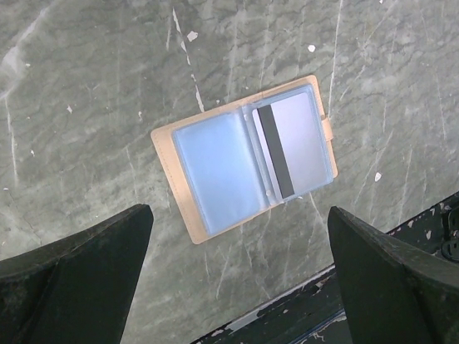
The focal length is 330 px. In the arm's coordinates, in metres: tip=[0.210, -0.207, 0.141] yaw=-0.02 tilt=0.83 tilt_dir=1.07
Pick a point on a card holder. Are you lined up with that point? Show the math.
Card holder: at (237, 159)
Spot straight below the gripper: (185, 175)
Offset right in the image ~ 0.044 m
Offset up in the image ~ 0.011 m
Image right, in the arm's axes = (cos(yaw), sin(yaw)) = (cos(-0.02), sin(-0.02)) = (1.000, -0.020)
Image up, in the arm's axes = (-sin(yaw), cos(yaw)) = (0.020, 1.000)
Move = offset right * image right + offset up * image up = 0.044 * (1.000, -0.020) + 0.011 * (0.020, 1.000) = (0.044, 0.010) m
Target = tip + move = (0.210, -0.207) + (0.044, 0.010) = (0.254, -0.197) m
Distance to move = sqrt(0.044**2 + 0.010**2) = 0.045 m
Lined up (within 0.02 m)? 0.045 >= 0.02, so no
